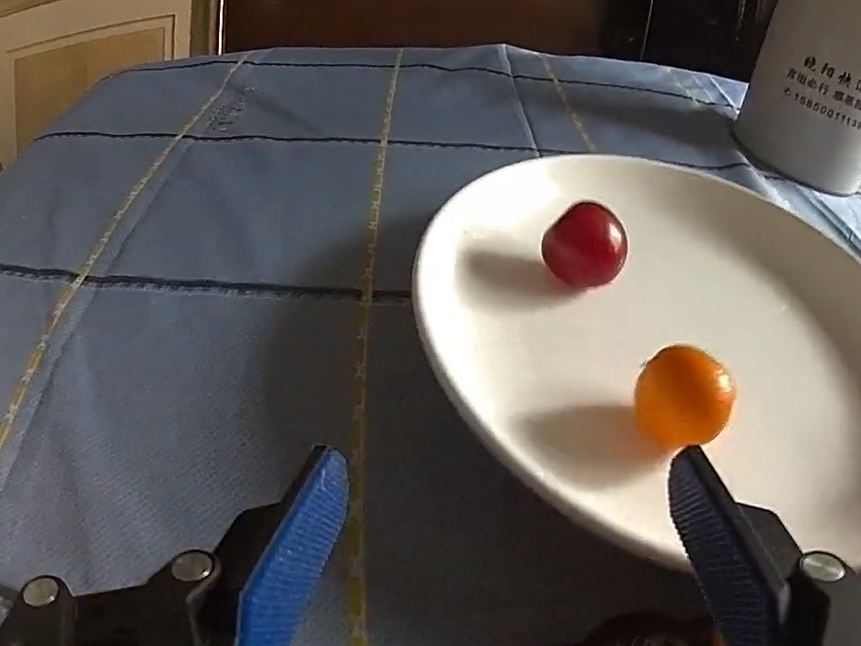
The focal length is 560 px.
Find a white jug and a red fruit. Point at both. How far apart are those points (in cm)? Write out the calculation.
White jug: at (835, 45), depth ≈ 37.6 cm
Red fruit: at (583, 246), depth ≈ 25.6 cm
Gap in the image plane ≈ 31.3 cm
Depth gap = 37.6 − 25.6 = 12.0 cm
Distance = √(gap in the image plane² + depth gap²) = √(31.3² + 12.0²) = 33.5 cm
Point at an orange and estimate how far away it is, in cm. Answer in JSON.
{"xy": [684, 390], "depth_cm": 18.3}
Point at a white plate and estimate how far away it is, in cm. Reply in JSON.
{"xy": [835, 436], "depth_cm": 22.0}
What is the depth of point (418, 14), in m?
1.017
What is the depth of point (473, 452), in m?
0.201
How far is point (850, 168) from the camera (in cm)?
43.6
